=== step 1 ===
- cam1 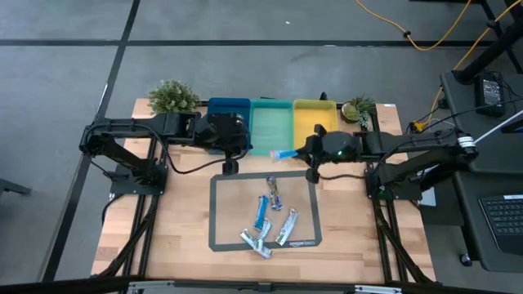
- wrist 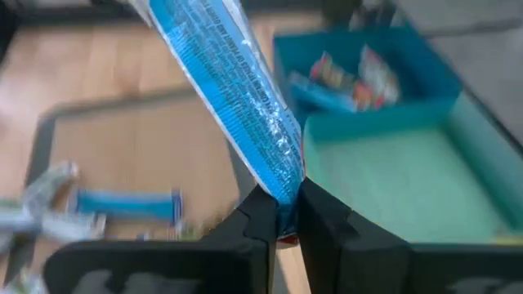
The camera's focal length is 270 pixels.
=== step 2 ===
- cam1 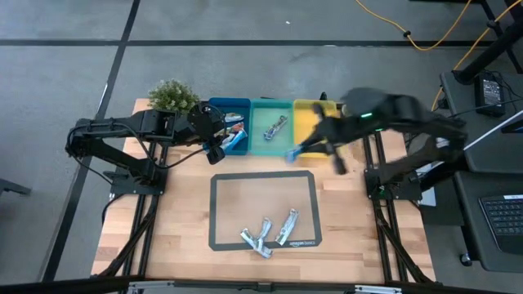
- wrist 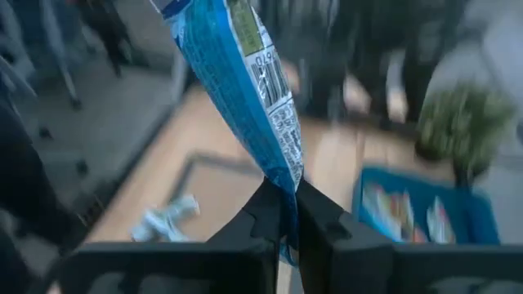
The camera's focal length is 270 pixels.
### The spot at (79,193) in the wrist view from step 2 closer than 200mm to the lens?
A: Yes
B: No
B: No

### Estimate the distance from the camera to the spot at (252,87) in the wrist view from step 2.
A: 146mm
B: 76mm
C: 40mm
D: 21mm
B: 76mm

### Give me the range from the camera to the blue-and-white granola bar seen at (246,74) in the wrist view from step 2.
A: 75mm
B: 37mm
A: 75mm

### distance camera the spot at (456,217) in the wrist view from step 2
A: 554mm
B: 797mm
A: 554mm

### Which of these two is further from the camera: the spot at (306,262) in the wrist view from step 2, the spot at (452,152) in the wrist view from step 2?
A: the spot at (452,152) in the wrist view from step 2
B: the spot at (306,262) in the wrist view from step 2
A: the spot at (452,152) in the wrist view from step 2

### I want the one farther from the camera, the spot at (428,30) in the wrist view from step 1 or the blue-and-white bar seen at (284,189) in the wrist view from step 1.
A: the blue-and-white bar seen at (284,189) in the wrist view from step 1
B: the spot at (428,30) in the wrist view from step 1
B: the spot at (428,30) in the wrist view from step 1

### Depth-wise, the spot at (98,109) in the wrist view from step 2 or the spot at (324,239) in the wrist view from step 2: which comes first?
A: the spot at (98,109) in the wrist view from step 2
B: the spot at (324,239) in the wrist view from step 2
B: the spot at (324,239) in the wrist view from step 2

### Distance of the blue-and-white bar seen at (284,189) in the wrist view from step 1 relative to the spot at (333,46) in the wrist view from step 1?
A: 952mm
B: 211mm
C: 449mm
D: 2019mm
C: 449mm

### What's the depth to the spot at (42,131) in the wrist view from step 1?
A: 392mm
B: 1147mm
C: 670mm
A: 392mm

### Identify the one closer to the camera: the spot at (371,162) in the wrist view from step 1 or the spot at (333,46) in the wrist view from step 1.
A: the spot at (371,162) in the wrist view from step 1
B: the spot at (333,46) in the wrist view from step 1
A: the spot at (371,162) in the wrist view from step 1

